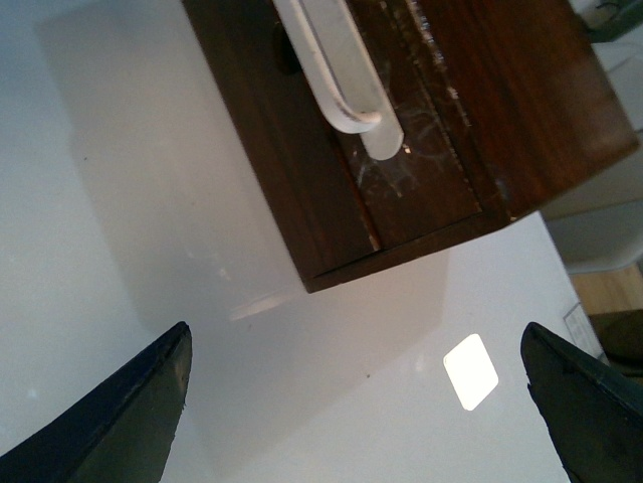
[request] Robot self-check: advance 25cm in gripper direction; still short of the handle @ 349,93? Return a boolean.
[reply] false
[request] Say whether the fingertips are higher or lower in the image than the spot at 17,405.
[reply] higher
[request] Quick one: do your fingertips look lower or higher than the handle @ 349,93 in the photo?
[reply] lower
